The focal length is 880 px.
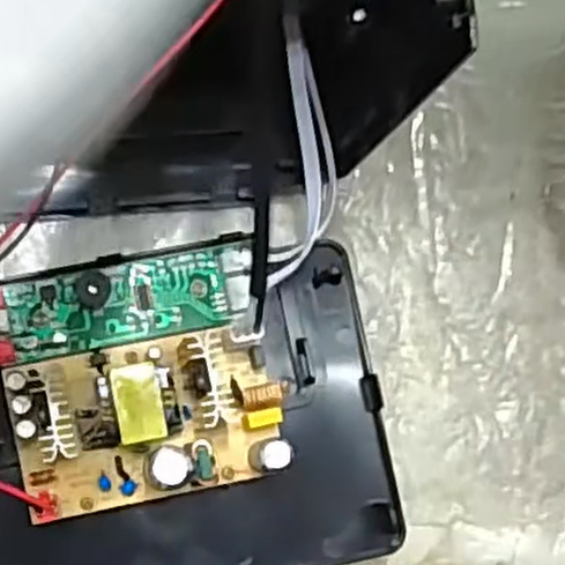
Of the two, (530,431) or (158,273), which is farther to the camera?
(530,431)

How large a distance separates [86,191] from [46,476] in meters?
0.118

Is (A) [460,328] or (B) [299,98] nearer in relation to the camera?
(B) [299,98]

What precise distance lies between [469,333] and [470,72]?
111mm

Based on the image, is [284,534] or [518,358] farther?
[518,358]

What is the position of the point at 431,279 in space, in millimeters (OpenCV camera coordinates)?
(61, 1, 391)

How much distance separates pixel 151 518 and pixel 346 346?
10.5 centimetres

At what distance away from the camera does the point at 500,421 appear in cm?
38.4

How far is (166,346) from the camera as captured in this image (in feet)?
1.093

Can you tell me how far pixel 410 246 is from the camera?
39.1 centimetres

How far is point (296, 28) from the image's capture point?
13.75 inches

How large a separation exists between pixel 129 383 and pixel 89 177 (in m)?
0.095

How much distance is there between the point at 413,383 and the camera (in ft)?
1.242

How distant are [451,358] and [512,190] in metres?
0.077

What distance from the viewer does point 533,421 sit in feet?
1.270

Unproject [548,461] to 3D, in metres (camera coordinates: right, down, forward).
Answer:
(0.110, 0.077, 0.385)

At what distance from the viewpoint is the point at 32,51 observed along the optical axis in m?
0.140

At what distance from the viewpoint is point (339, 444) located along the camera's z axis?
14.09 inches

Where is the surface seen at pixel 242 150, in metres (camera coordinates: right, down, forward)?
(-0.019, -0.053, 0.385)

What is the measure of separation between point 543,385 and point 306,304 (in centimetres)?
10.9

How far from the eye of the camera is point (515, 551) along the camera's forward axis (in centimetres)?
37.3
